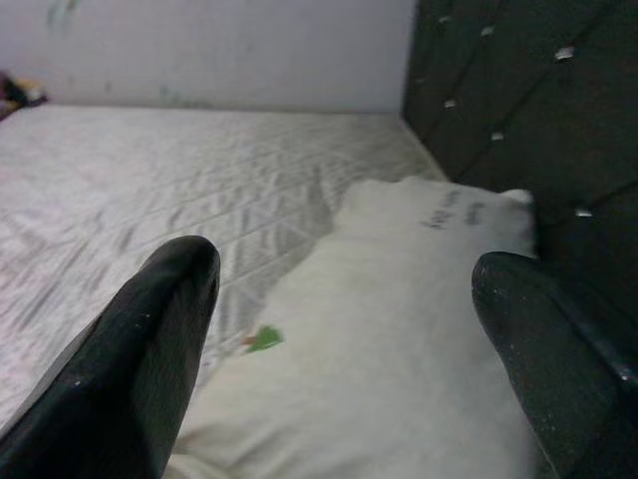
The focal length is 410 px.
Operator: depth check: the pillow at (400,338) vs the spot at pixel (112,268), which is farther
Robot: the spot at pixel (112,268)
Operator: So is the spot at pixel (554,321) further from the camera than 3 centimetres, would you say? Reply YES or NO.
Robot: YES
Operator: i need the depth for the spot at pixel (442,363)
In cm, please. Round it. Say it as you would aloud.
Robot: thirty-eight centimetres
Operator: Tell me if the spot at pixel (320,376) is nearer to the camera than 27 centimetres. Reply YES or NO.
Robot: NO
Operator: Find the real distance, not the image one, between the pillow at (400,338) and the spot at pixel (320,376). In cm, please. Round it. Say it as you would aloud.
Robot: nine centimetres
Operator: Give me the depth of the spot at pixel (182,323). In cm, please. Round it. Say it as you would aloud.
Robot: eight centimetres
